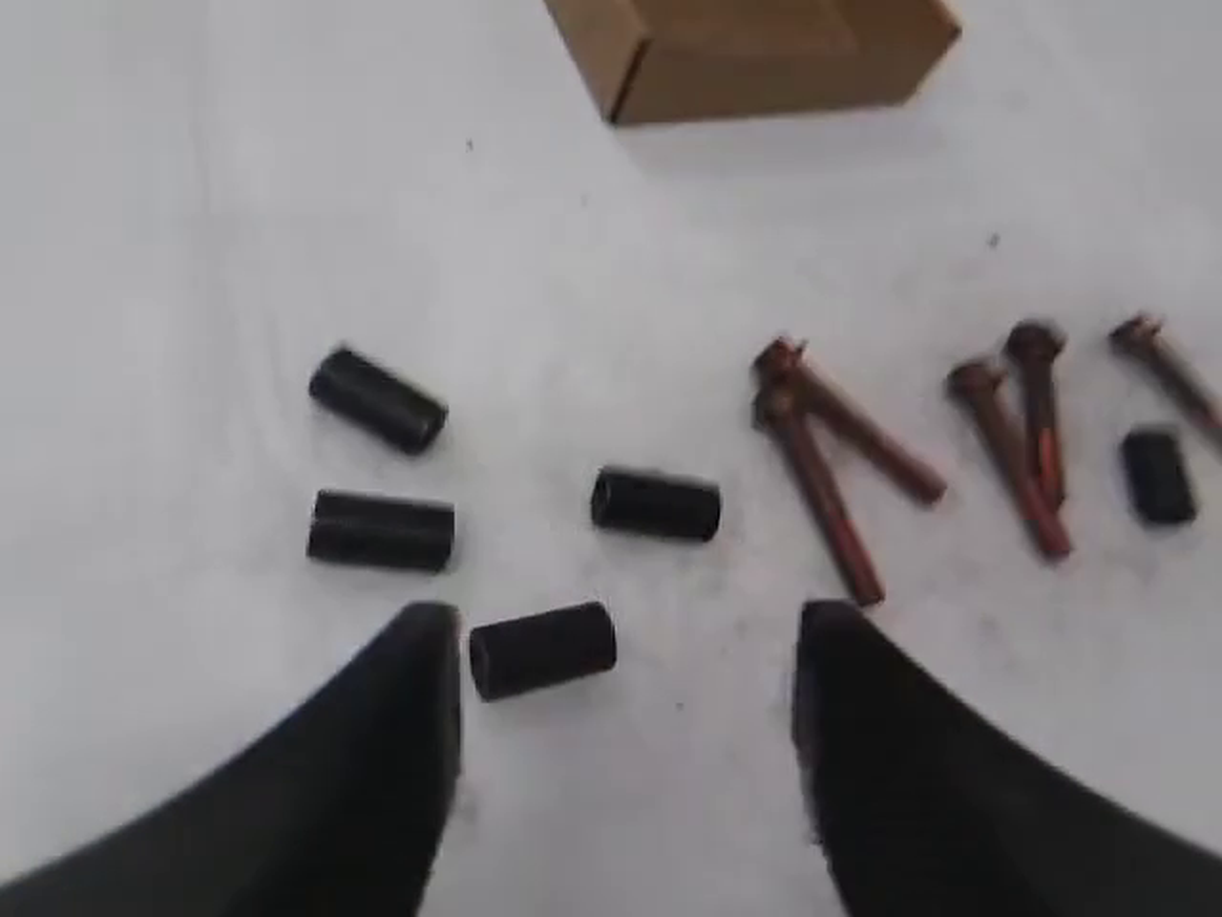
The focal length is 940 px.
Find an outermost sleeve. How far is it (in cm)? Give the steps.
Position in the image: (543, 648)
Edge pixels: (472, 667), (613, 635)
Size in the image = sqrt((613 - 472)**2 + (667 - 635)**2) = 145 px
Actual size ~ 3.5 cm
Depth = focal length * actual size / size in the image = 940 * 3.5 / 145 = 22.7 cm
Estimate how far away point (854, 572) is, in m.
0.273
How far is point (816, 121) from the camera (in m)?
0.388
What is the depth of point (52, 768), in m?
0.200
